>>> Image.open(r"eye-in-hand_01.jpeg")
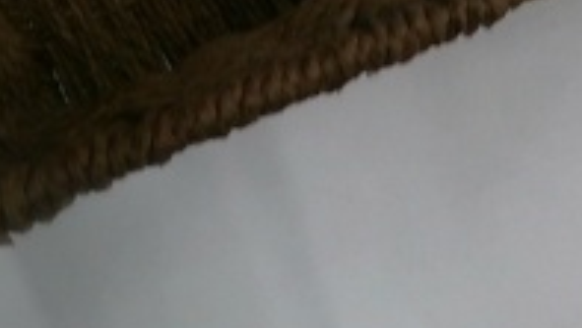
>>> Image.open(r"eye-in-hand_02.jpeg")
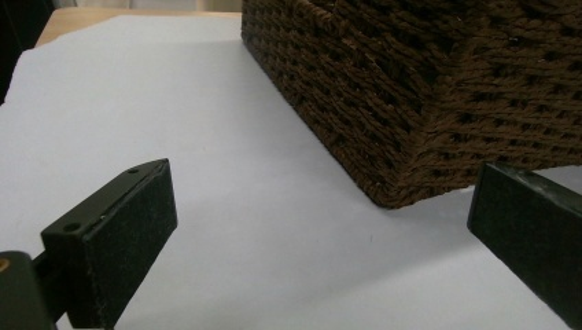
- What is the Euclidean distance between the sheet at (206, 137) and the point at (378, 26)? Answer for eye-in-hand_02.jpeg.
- 0.143 m
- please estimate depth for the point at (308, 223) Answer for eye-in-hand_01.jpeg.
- 0.243 m
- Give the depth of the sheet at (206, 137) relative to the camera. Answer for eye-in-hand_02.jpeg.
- 0.231 m
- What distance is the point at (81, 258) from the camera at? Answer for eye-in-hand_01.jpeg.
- 0.233 m
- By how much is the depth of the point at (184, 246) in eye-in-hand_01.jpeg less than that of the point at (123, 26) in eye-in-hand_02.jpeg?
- 0.160 m
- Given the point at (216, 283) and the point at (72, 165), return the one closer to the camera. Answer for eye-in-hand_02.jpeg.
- the point at (216, 283)
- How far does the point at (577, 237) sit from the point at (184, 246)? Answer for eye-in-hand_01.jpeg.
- 0.154 m
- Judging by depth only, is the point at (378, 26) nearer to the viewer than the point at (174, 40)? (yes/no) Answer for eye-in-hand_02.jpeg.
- yes
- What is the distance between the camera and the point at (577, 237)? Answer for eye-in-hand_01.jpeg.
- 0.261 m
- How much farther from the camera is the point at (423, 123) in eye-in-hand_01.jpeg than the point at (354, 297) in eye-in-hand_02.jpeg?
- 0.095 m
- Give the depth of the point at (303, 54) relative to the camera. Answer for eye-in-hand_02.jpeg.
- 0.254 m
